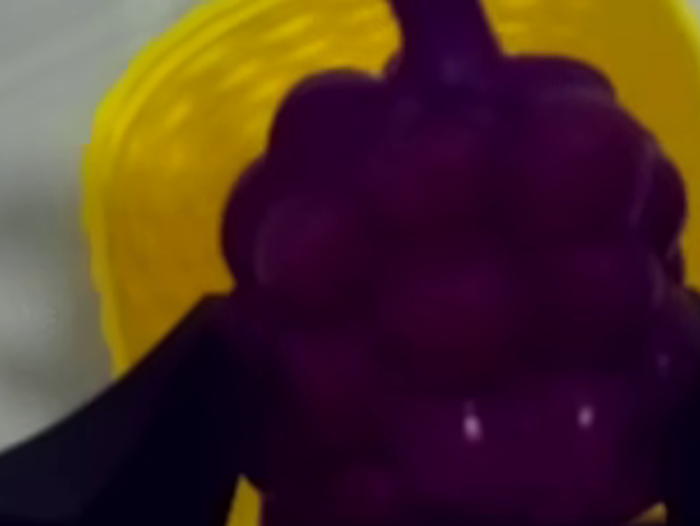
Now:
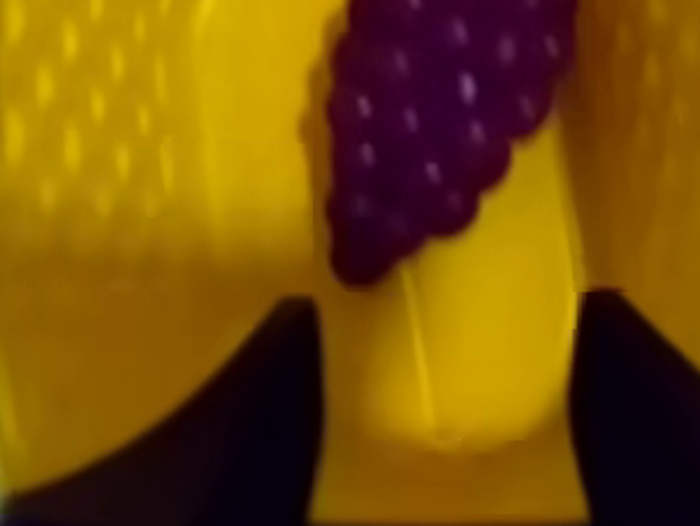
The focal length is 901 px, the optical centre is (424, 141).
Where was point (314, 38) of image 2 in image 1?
hidden
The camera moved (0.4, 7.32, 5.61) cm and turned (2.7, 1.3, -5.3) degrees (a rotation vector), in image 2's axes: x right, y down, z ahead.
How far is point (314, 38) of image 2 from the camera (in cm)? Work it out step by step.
Match in image 1: hidden, so can't triangulate
Depth by eye ≈ 30.6 cm
